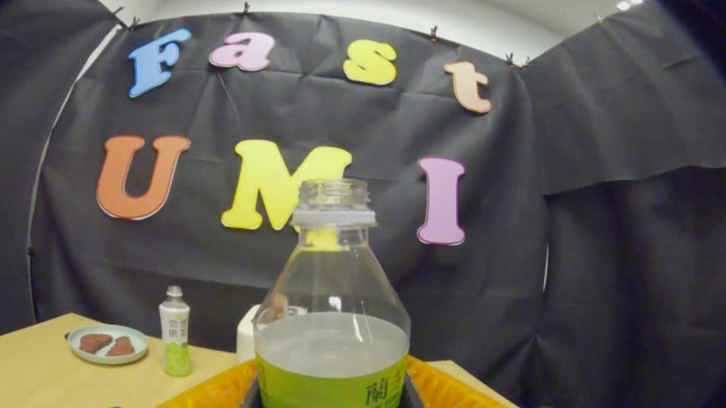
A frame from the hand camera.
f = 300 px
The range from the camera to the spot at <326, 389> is seven centimetres.
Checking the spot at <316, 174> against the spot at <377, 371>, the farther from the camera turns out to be the spot at <316, 174>.
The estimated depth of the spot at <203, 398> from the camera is seven centimetres.
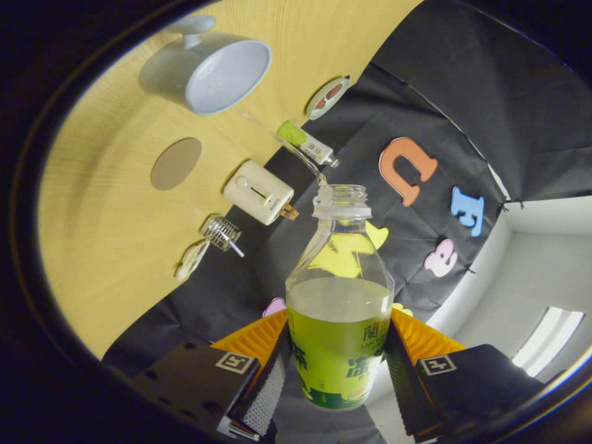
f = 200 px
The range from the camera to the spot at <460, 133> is seventy-five centimetres.
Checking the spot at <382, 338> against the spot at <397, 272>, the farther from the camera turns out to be the spot at <397, 272>.
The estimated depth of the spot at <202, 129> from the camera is thirty-two centimetres.
